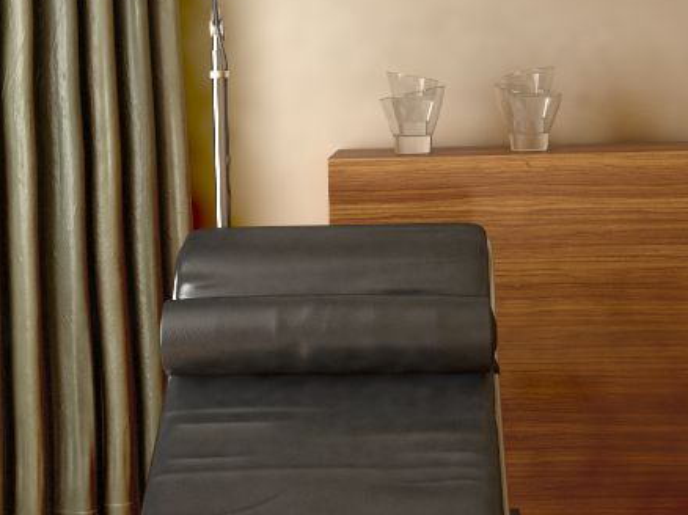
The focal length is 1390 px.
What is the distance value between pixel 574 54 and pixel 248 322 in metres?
1.45

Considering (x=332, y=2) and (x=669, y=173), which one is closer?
(x=669, y=173)

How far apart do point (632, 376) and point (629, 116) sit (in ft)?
2.34

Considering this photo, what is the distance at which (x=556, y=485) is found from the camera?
10.3 feet

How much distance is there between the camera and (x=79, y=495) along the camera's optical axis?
3187mm

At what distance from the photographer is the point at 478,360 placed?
92.1 inches

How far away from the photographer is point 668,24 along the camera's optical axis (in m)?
3.41

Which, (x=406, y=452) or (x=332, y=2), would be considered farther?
(x=332, y=2)

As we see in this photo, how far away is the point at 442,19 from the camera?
11.3 feet

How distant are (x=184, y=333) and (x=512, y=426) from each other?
1.03m

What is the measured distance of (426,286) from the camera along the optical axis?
247 cm

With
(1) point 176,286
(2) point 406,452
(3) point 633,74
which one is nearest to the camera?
(2) point 406,452

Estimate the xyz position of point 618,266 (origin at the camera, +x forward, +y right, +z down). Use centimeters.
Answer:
(306, 60, 2)

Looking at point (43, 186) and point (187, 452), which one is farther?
point (43, 186)

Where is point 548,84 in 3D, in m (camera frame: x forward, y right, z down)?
(3.15, 0.47, -0.40)

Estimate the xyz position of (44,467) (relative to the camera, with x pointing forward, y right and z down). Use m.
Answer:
(3.15, -0.66, 0.46)

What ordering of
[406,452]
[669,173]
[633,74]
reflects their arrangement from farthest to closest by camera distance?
[633,74]
[669,173]
[406,452]

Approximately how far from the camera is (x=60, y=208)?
3133mm

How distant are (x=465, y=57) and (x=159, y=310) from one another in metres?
0.98

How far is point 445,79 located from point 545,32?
10.9 inches

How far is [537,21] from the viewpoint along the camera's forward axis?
3.43 m

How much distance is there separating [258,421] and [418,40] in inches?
55.6

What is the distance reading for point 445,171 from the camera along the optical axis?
3054 millimetres
